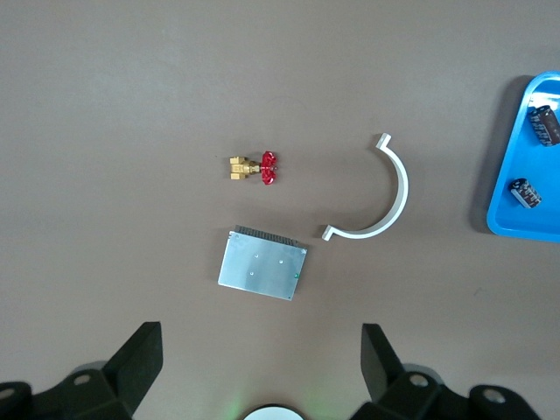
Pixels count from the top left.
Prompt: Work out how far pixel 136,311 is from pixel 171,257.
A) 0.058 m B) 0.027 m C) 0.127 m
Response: C) 0.127 m

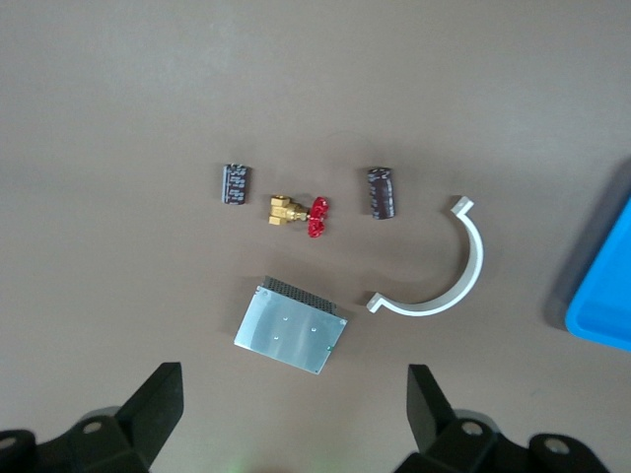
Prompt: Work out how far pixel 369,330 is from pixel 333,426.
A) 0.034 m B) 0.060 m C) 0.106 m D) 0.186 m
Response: D) 0.186 m

